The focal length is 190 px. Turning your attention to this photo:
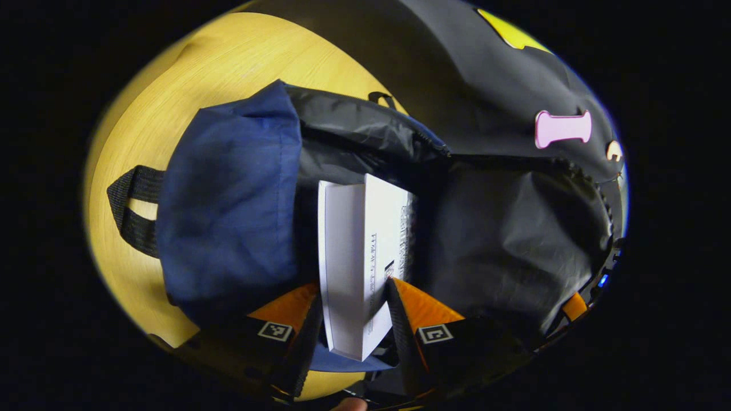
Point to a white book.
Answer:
[357,262]

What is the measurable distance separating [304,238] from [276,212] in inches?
1.57

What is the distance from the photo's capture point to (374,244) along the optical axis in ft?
0.354

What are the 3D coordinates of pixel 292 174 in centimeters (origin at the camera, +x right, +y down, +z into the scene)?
(-5.2, -2.7, 12.5)

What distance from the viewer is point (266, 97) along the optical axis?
9.6 centimetres

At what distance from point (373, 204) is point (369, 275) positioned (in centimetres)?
4.9

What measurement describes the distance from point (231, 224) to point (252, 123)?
0.259ft

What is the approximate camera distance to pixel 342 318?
0.341 feet

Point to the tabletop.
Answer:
(189, 74)

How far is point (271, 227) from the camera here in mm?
117

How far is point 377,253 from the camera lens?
11.1cm

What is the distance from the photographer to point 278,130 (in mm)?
111

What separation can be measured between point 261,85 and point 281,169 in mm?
112

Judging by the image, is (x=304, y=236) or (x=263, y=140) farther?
(x=304, y=236)

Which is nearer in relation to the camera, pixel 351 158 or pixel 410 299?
pixel 410 299

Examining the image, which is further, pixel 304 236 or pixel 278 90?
pixel 304 236

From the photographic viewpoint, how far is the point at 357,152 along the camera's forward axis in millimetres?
187

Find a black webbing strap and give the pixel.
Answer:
[134,208]

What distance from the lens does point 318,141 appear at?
15.4cm

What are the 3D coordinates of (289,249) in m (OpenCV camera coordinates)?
(-0.058, 0.038, 0.132)

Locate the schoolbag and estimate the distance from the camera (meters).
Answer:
[228,200], 0.093 meters

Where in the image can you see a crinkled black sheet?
[513, 240]
